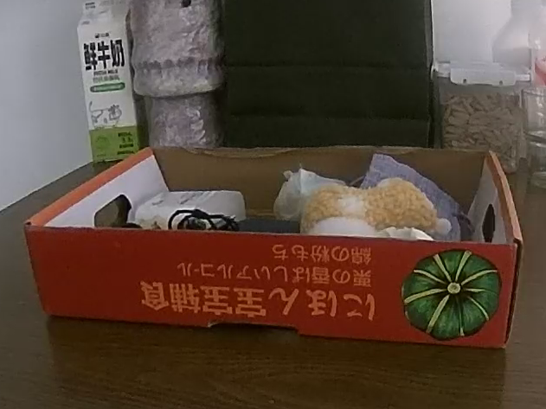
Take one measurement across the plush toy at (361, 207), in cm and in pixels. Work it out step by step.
Physical span: about 9.8 cm
Edges: (304, 209), (433, 205)
Span in pixels = sqrt((433 - 304)^2 + (209 - 205)^2) = 129 px
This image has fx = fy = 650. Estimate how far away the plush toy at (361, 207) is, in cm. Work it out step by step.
Depth = focal length * physical span / span in pixels = 650 * 9.8 / 129 = 49.4 cm
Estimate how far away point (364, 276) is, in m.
0.38
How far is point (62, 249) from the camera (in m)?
0.43
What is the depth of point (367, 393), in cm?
35.5
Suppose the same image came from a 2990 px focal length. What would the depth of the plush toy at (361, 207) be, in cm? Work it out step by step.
Depth = focal length * physical span / span in pixels = 2990 * 9.8 / 129 = 227.1 cm
